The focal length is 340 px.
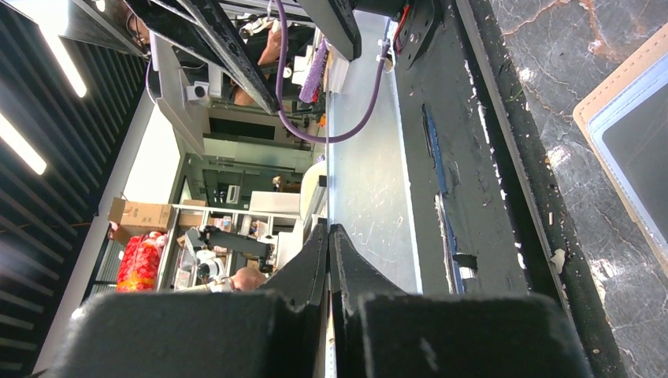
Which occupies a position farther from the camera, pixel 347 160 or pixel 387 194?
pixel 347 160

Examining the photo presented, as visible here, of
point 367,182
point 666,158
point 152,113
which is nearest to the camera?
point 666,158

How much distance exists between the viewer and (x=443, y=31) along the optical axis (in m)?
0.304

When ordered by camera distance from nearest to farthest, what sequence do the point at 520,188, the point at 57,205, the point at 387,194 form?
the point at 520,188
the point at 387,194
the point at 57,205

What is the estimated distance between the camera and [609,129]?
0.438ft

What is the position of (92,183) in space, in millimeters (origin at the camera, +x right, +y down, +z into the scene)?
(-2563, -70, 3604)

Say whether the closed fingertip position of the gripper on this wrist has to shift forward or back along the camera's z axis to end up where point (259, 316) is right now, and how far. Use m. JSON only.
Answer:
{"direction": "back", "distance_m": 0.118}

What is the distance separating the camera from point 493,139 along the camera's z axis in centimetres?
22.3

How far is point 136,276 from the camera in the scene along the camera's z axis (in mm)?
3258

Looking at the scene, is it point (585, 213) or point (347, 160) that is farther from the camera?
point (347, 160)

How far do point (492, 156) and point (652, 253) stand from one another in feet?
0.350

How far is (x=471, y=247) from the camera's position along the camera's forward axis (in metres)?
0.230

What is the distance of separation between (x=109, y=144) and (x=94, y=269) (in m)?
1.364

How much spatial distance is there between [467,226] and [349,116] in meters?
0.456

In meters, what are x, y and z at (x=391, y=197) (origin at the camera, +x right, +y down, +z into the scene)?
(0.067, 0.008, 0.387)

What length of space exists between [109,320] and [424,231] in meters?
0.283

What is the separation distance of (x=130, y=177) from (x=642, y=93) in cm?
438.5

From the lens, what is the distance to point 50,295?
129.57 inches

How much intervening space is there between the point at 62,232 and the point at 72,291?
603 mm

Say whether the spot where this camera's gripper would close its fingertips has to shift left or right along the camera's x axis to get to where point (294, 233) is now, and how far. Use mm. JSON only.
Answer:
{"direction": "left", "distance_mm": 117}

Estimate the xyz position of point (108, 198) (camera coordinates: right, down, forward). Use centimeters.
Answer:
(-241.5, 9.1, 363.7)

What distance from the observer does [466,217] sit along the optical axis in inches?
9.43

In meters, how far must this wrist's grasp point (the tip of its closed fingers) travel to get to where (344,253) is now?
0.047

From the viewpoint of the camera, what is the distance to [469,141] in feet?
0.809

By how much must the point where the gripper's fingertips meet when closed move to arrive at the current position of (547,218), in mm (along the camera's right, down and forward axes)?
(121, -1, 38)

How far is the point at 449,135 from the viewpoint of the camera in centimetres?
27.5

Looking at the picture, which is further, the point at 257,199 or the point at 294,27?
the point at 257,199
